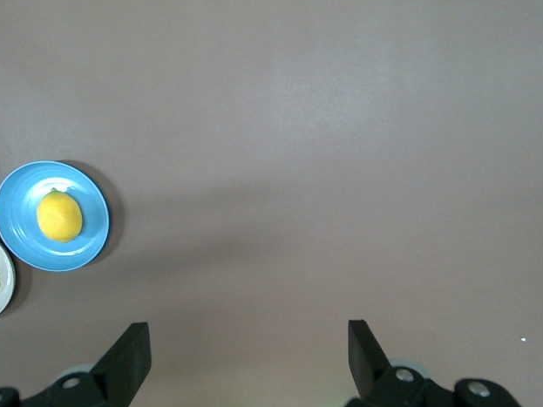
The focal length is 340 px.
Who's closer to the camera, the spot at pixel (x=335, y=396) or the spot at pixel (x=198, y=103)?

spot at pixel (x=198, y=103)

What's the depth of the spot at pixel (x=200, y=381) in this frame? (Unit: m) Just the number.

0.662

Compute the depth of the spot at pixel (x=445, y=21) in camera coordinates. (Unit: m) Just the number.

0.541

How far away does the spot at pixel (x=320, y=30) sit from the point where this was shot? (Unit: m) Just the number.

0.545

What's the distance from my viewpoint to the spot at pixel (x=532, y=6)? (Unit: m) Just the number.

0.537

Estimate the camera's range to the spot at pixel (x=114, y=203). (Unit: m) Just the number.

0.598

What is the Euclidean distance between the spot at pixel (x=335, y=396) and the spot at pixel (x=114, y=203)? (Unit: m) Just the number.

0.564

